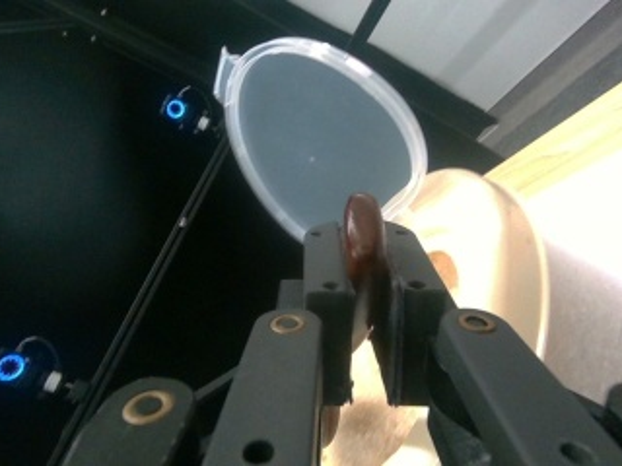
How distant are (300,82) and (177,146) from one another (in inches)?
48.63

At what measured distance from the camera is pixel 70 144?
1.229 m

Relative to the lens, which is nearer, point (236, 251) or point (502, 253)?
point (502, 253)

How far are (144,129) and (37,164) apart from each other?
31.6cm

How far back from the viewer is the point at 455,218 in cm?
19.3

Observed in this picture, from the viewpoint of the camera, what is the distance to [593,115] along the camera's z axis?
39.3 centimetres

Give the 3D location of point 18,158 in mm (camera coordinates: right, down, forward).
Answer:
(-797, -204, 1157)

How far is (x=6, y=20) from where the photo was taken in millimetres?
1268

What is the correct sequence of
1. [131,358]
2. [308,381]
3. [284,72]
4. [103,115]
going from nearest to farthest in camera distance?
[308,381] → [284,72] → [131,358] → [103,115]

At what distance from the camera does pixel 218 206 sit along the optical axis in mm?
1326

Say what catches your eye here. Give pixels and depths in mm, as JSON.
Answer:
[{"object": "lid", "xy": [325, 136], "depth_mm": 240}]

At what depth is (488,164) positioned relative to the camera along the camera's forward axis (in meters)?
1.731

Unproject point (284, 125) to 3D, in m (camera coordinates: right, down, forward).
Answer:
(-0.016, -0.067, 0.261)

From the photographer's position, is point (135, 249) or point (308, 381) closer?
point (308, 381)

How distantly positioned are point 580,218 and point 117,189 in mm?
1204

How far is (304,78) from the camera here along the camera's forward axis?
0.218m

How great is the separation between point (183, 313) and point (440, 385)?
1.182 meters

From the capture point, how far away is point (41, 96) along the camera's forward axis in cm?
124.2
